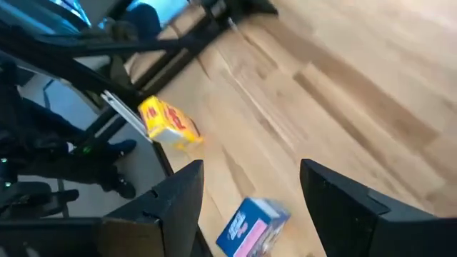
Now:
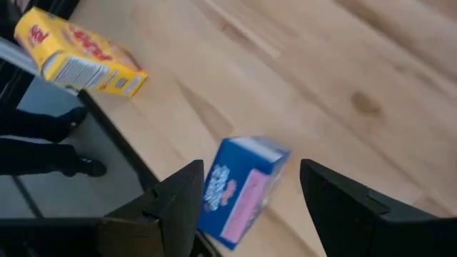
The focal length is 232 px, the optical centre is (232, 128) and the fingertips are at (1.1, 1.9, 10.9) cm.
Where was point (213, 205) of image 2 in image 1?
[232, 236]
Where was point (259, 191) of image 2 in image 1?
[260, 233]
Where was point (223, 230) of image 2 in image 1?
[235, 253]
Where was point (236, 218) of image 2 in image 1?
[244, 247]
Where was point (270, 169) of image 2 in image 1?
[270, 221]
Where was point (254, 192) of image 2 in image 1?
[257, 233]
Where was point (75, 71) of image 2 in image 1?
[165, 135]
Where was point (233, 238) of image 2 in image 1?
out of view
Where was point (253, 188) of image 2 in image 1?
[257, 230]
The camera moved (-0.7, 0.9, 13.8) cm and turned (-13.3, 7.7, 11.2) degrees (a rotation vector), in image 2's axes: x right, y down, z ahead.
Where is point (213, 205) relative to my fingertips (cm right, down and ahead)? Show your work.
In image 1: (232, 236)
Lens distortion: small
With the camera's turn undone = (232, 236) rotated by (13.3, -7.7, -11.2) degrees = (216, 177)
Parallax in y = 177 − 205 = -28 px
Pixels from centre = 177 − 128 = 49 px
Depth = (focal length × move down − pixels from centre × move ahead) ÷ parallax = (232 × 0.9 − 49 × 13.8) ÷ (-28) = (208.8 − 676.2) ÷ (-28) = -467.4 ÷ (-28) = 16.7 cm
Right of the camera = (x − centre x) × depth ÷ focal length = (213 − 232) × 16.7 ÷ 232 = -1.4 cm
Down from the camera = (y − centre y) × depth ÷ focal length = (205 − 128) × 16.7 ÷ 232 = 5.5 cm
Offset = (right, down, depth) − fingertips = (-1.4, 5.5, 16.7) − (1.1, 1.9, 10.9) = (-2.5, 3.6, 5.8) cm
If I closed now, would that point be between the fingertips? no
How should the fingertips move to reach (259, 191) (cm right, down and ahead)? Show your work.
In image 1: (260, 233)
Lens distortion: small
With the camera's turn undone = (260, 233) rotated by (13.3, -7.7, -11.2) degrees = (241, 169)
Parallax in y = 169 − 191 = -22 px
Pixels from centre = 169 − 128 = 41 px
Depth = (focal length × move down − pixels from centre × move ahead) ÷ parallax = (232 × 0.9 − 41 × 13.8) ÷ (-22) = (208.8 − 565.8) ÷ (-22) = -357 ÷ (-22) = 16.2 cm
Right of the camera = (x − centre x) × depth ÷ focal length = (259 − 232) × 16.2 ÷ 232 = 1.9 cm
Down from the camera = (y − centre y) × depth ÷ focal length = (191 − 128) × 16.2 ÷ 232 = 4.4 cm
Offset = (right, down, depth) − fingertips = (1.9, 4.4, 16.2) − (1.1, 1.9, 10.9) = (0.8, 2.5, 5.3) cm
If I closed now, would that point be between the fingertips? no
